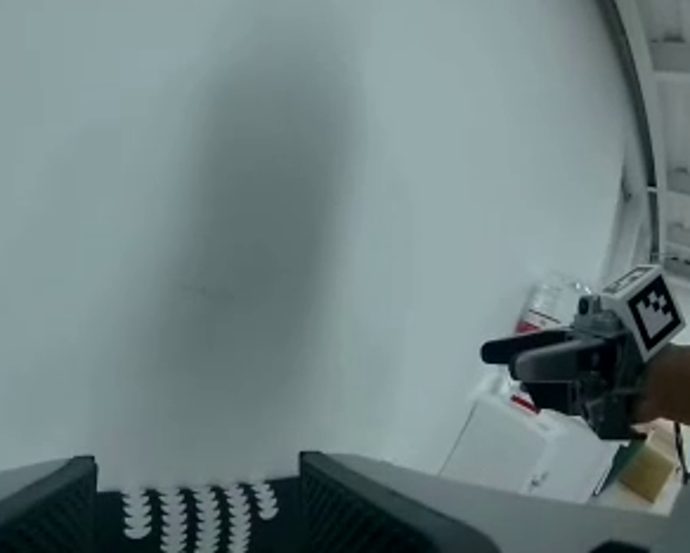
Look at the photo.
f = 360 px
I want to know how far the spot at pixel (194, 251) is from the camera.
(A) 17.3 inches
(B) 31.2 inches
(A) 17.3 inches
how far the spot at pixel (263, 549) from the spot at pixel (3, 452)
(A) 41.9 inches
(B) 20.1 inches
(B) 20.1 inches
Tell me which of the spot at pixel (263, 540) and the spot at pixel (3, 452) sits nearer to the lens.
(A) the spot at pixel (263, 540)
(B) the spot at pixel (3, 452)
(B) the spot at pixel (3, 452)
Find the distance between the spot at pixel (263, 549) and the camera.
(A) 10.5 inches
(B) 50.4 inches
(C) 23.1 inches
(C) 23.1 inches
Quick one: the spot at pixel (296, 5) or the spot at pixel (282, 381), which is farther out from the camera?
(A) the spot at pixel (282, 381)
(B) the spot at pixel (296, 5)
(A) the spot at pixel (282, 381)
What is the depth value of the spot at pixel (400, 391)?
(A) 33.5 inches
(B) 16.9 inches
(A) 33.5 inches
how far away is the spot at pixel (282, 381) from the spot at pixel (400, 391)
(A) 14.0 inches
(B) 6.4 inches
(A) 14.0 inches
